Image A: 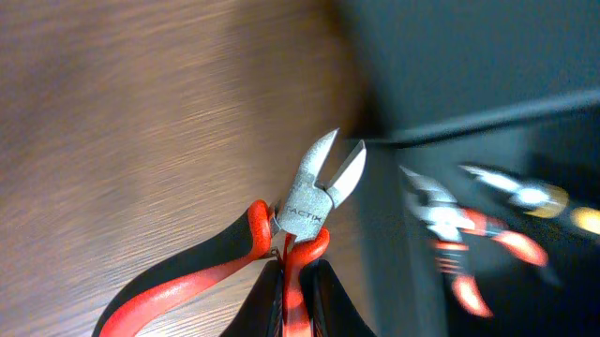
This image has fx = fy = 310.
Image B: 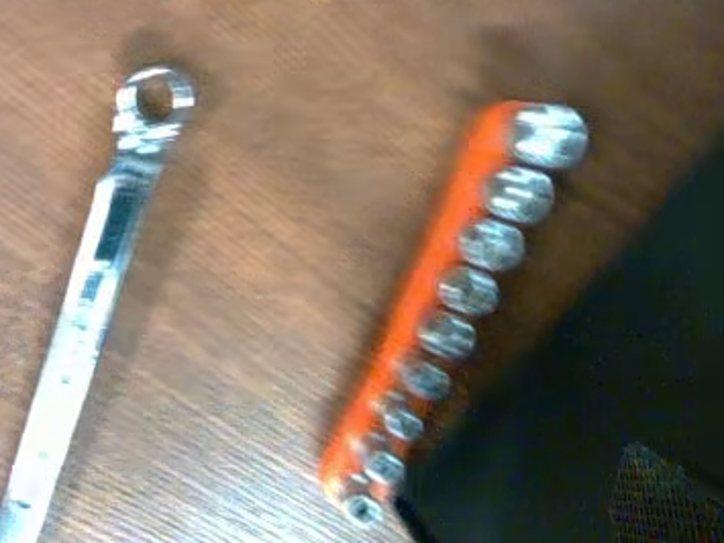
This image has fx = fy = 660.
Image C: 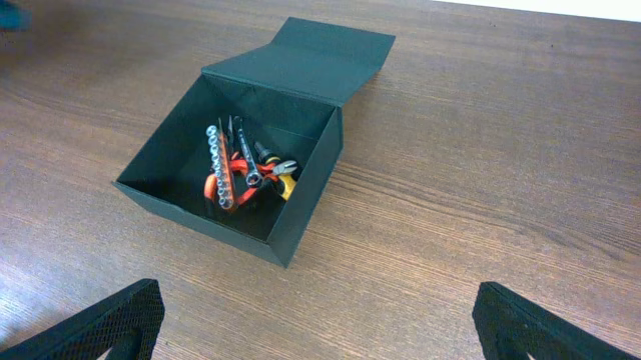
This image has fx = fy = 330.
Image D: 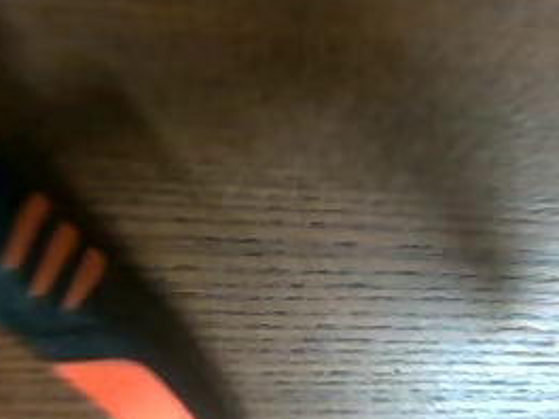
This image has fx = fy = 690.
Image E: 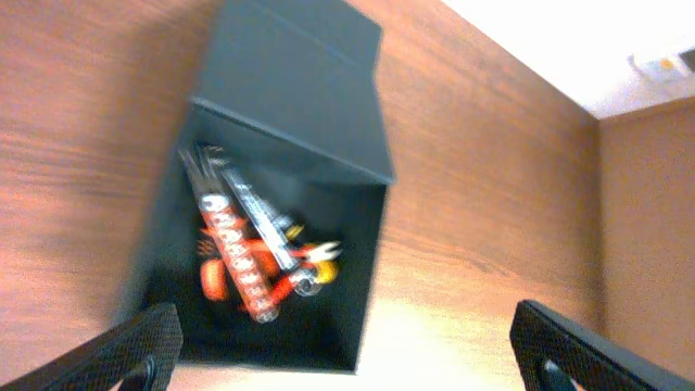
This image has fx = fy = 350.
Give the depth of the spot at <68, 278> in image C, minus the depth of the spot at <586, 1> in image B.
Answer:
20.2 cm
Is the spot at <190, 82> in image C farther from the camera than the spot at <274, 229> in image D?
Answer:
yes
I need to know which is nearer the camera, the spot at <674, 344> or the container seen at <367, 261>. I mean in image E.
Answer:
the container seen at <367, 261>
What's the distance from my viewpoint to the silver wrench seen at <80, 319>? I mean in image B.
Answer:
approx. 15.3 cm
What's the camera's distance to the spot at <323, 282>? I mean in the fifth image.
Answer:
approx. 37.7 cm
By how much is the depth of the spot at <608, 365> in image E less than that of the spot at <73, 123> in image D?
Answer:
3.8 cm
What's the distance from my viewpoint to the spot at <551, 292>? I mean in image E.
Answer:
approx. 65.2 cm
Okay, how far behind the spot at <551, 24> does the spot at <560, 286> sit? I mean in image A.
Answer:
approx. 9.1 cm
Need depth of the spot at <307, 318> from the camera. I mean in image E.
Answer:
approx. 36.9 cm
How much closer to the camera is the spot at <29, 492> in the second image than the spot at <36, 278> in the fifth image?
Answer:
9.8 cm
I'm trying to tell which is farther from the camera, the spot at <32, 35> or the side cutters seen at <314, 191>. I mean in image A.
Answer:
the spot at <32, 35>
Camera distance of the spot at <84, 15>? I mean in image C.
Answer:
approx. 67.7 cm
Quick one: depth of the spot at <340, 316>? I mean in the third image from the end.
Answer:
approx. 33.9 cm
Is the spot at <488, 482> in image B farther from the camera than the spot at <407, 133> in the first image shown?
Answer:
yes
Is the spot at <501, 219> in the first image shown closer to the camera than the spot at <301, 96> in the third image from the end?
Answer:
yes
